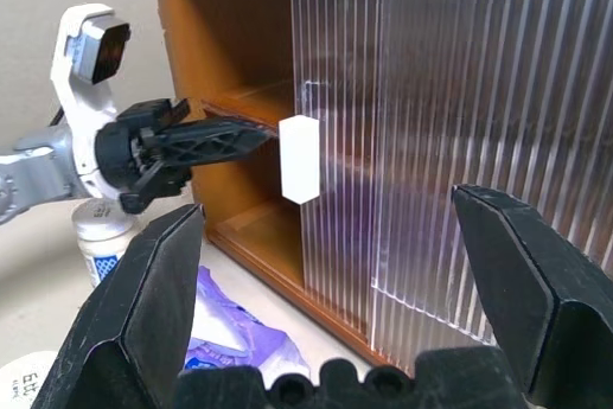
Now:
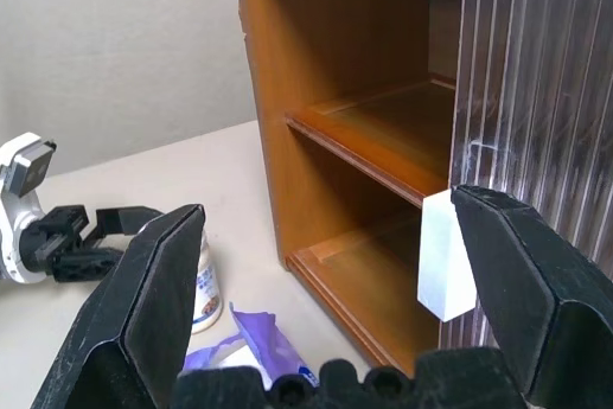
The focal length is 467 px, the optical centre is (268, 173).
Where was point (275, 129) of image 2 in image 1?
[193, 114]
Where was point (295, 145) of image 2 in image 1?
hidden
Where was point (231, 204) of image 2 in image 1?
hidden
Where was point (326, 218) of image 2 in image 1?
[239, 193]
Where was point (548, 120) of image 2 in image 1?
[413, 78]
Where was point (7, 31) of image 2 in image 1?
out of view
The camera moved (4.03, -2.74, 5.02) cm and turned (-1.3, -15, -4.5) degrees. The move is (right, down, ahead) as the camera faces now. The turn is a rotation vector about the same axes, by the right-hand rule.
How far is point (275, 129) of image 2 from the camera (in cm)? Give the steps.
In image 1: (193, 114)
Lens distortion: small
Corrected for the turn = (193, 114) rotated by (1.3, 15, 4.5) degrees = (321, 103)
Disparity in x = 321 - 275 = 46 px
Pixels from centre = 321 - 268 = 53 px
Depth = (focal length × move right - pixels from centre × move ahead) / disparity = (467 × 4.03 - 53 × 5.02) / 46 = (1882.01 - 266.06) / 46 = 1615.95 / 46 = 35.1 cm
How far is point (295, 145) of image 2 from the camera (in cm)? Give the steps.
In image 1: hidden, so can't triangulate
Depth ≈ 36.6 cm
